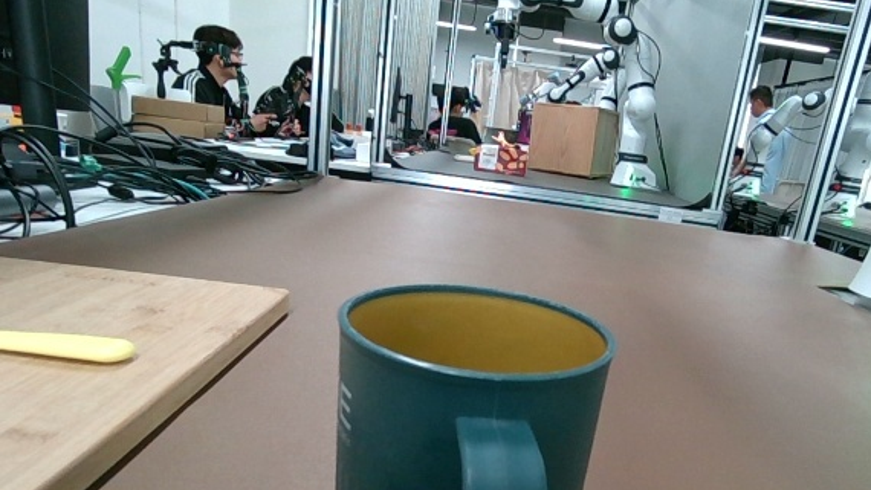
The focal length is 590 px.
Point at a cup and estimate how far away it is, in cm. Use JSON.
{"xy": [474, 385], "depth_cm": 13.8}
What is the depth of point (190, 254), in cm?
56.9
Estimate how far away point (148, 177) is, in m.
0.88
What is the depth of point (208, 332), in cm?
34.5
